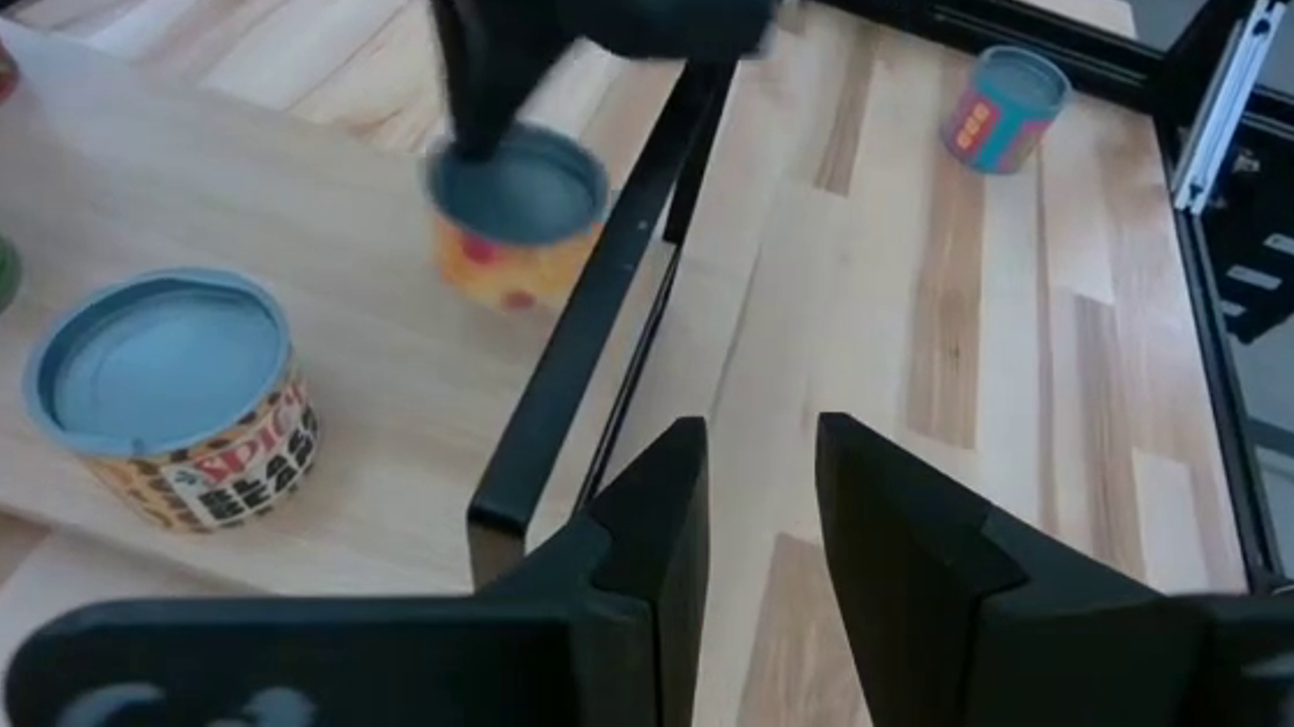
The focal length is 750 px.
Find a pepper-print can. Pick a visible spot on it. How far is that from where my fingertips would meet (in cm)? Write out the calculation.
Where the fingertips would meet: at (761, 449), depth ≈ 11.0 cm
Pepper-print can: at (163, 387), depth ≈ 21.6 cm
Ahead = object depth − fingertip depth = 21.6 − 11.0 = 10.6 cm
Right of the fingertips ≈ -16.4 cm
Down from the fingertips ≈ 0.1 cm
Straight-line distance = √(ahead² + right² + down²) = √(10.6² + (-16.4)² + 0.1²) = 19.5 cm
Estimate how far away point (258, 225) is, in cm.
31.7
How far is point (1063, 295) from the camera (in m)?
0.457
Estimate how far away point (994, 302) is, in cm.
44.1
